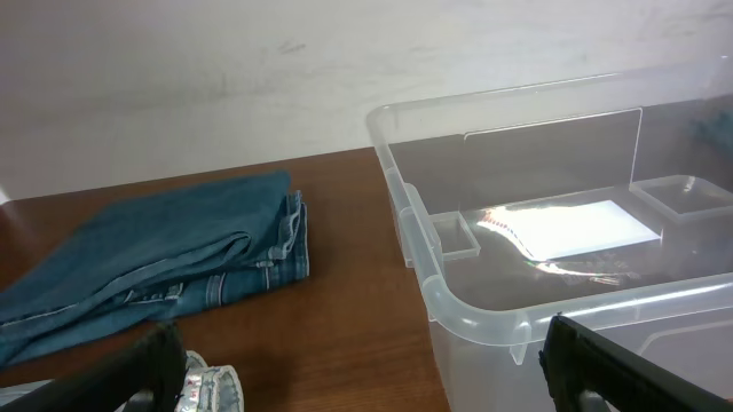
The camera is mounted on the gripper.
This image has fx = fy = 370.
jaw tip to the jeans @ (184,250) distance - 28 cm.
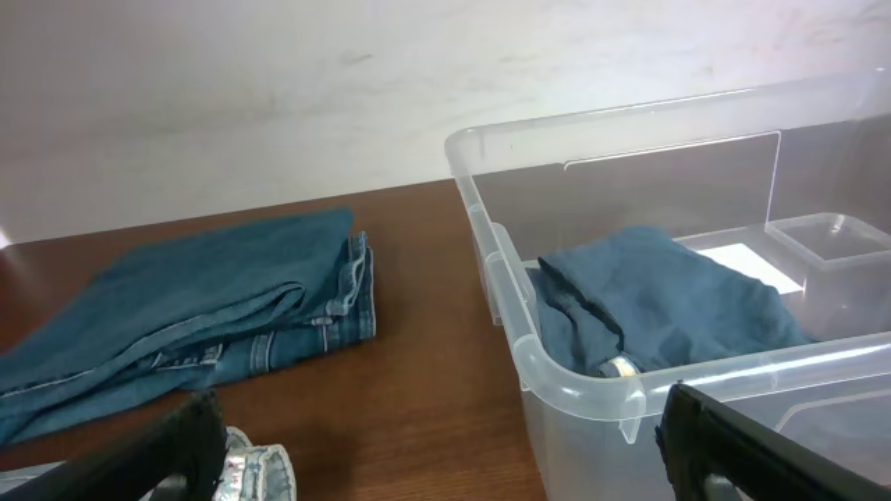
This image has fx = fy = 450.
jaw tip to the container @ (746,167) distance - 42 cm.
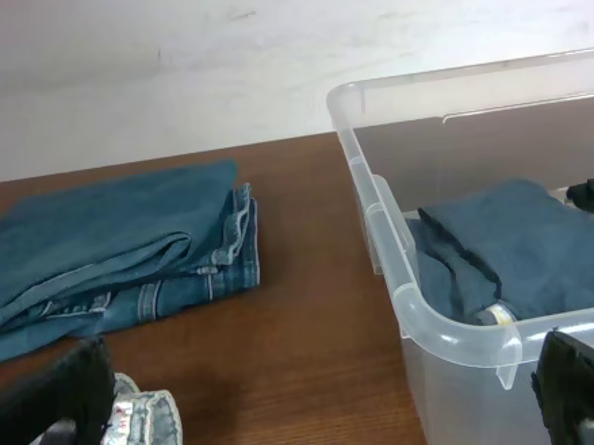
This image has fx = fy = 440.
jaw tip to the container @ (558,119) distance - 38 cm.
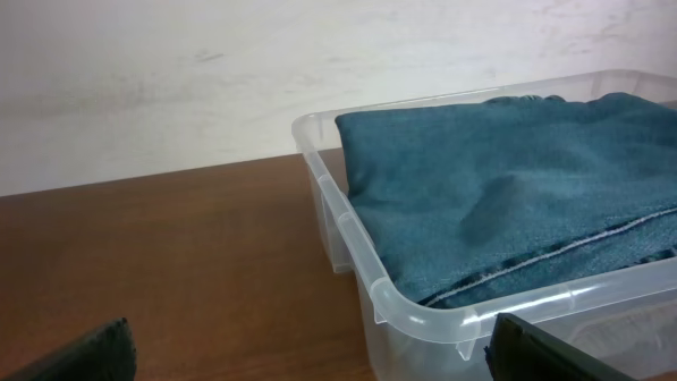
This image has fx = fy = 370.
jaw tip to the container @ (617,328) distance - 19 cm.
